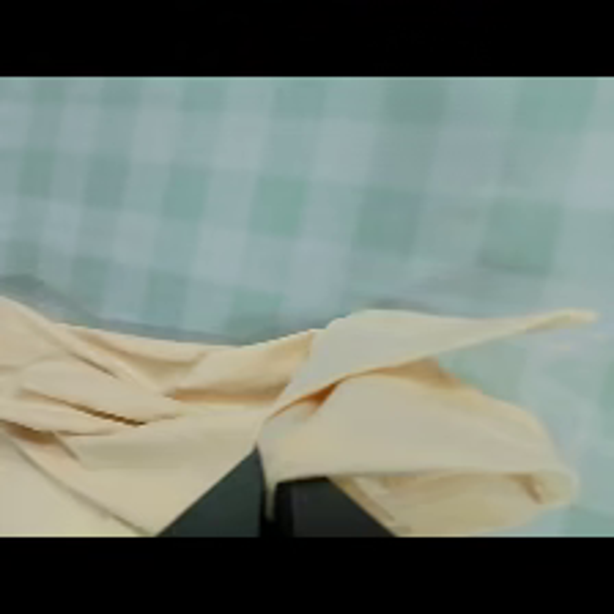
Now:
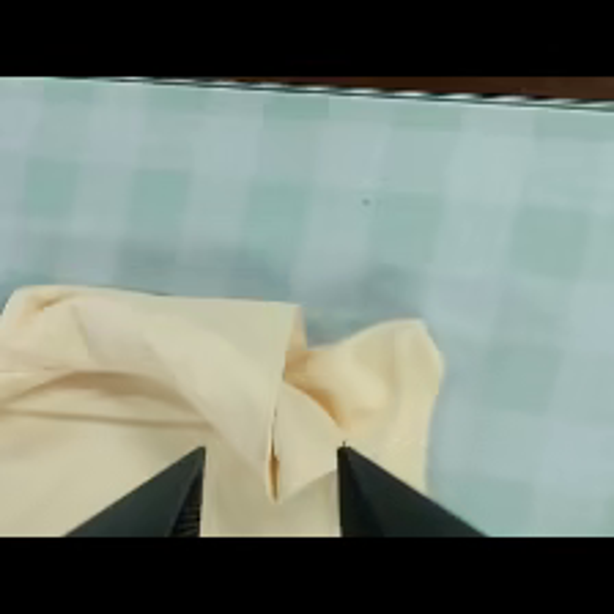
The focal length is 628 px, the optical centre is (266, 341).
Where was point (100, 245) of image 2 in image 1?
[246, 135]
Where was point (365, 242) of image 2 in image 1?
[506, 118]
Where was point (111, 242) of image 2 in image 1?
[255, 132]
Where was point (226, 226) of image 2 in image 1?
[363, 109]
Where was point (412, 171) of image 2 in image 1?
out of view
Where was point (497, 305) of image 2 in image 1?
out of view
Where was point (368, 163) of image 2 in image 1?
out of view
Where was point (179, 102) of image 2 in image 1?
out of view
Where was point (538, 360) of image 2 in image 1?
out of view
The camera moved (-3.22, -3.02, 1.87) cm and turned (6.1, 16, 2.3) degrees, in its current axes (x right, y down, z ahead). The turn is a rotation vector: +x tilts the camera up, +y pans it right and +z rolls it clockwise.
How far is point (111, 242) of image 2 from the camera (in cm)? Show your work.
In image 1: (255, 132)
Lens distortion: small
Without the rotation = (255, 132) rotated by (-6.1, -16, -2.3) degrees = (70, 201)
Parallax in x = 70 - 111 = -41 px
Pixels from centre = 70 - 266 = -196 px
Depth = (focal length * move right - pixels from centre * move ahead) / parallax = (628 * (-3.22) - (-196) * 1.87) / (-41) = (-2022.16 - (-366.52)) / (-41) = -1655.64 / (-41) = 40.4 cm
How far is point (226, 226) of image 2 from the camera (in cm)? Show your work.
In image 1: (363, 109)
Lens distortion: small
Without the rotation = (363, 109) rotated by (-6.1, -16, -2.3) degrees = (178, 183)
Parallax in x = 178 - 226 = -48 px
Pixels from centre = 178 - 266 = -88 px
Depth = (focal length * move right - pixels from centre * move ahead) / parallax = (628 * (-3.22) - (-88) * 1.87) / (-48) = (-2022.16 - (-164.56)) / (-48) = -1857.6 / (-48) = 38.7 cm
